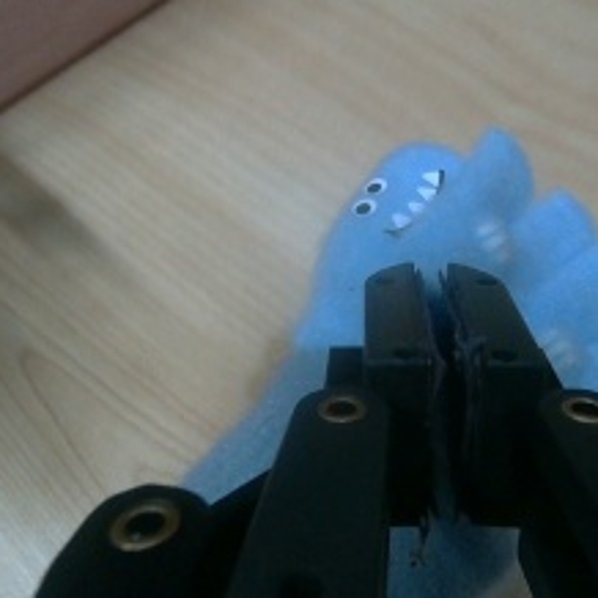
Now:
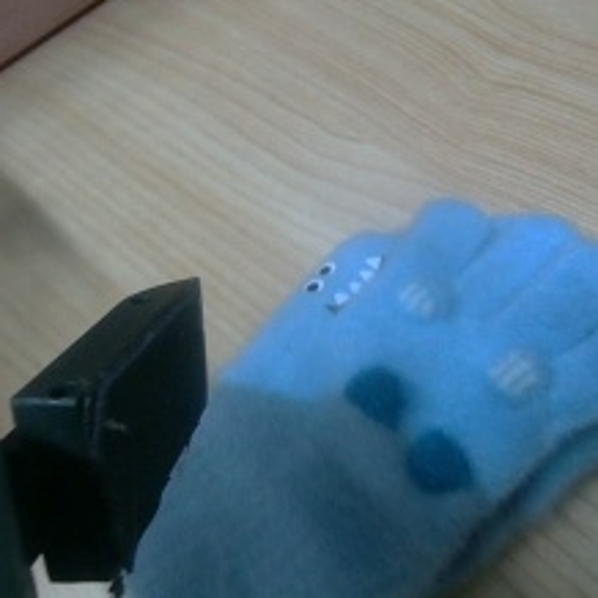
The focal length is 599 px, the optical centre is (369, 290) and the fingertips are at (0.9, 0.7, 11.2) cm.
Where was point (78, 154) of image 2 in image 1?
[119, 179]
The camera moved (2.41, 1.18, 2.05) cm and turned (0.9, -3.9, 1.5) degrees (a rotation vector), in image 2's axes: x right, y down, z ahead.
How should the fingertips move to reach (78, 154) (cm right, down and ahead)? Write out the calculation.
In image 1: (119, 179)
Lens distortion: small
Without the rotation = (119, 179) rotated by (-0.9, 3.9, -1.5) degrees = (164, 197)
Shift in x = 164 - 78 = 86 px
Pixels from centre = 164 - 369 = -205 px
Depth = (focal length · move right - pixels from centre · move ahead) / shift = (599 · 2.41 - (-205) · 2.05) / 86 = (1443.59 - (-420.25)) / 86 = 1863.84 / 86 = 21.7 cm
Right of the camera = (x - centre x) · depth / focal length = (78 - 369) · 21.7 / 599 = -10.5 cm
Down from the camera = (y - centre y) · depth / focal length = (154 - 290) · 21.7 / 599 = -4.9 cm
From the fingertips = (right, down, depth) - fingertips = (-10.5, -4.9, 21.7) - (0.9, 0.7, 11.2) = (-11.4, -5.6, 10.5) cm
Between the fingers? no
